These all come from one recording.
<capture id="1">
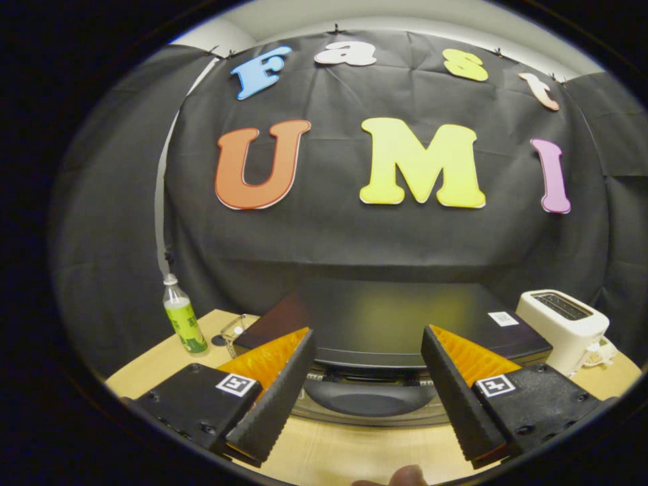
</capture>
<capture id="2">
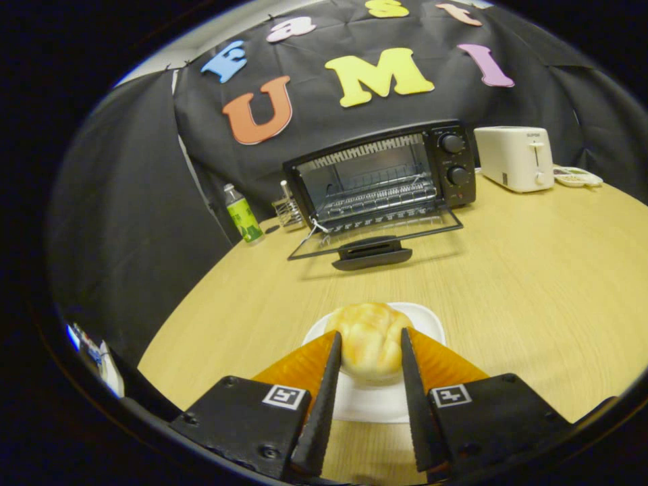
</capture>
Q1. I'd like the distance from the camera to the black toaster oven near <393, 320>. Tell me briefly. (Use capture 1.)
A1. The black toaster oven near <393, 320> sits about 0.217 m away.

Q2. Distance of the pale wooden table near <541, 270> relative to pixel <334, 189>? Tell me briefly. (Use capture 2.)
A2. Somewhere around 0.496 m.

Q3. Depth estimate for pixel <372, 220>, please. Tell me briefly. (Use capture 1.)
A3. I'd estimate 0.519 m.

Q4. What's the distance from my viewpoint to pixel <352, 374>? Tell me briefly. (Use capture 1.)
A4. 0.149 m.

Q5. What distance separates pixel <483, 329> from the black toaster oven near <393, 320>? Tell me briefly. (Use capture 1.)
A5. approx 0.101 m

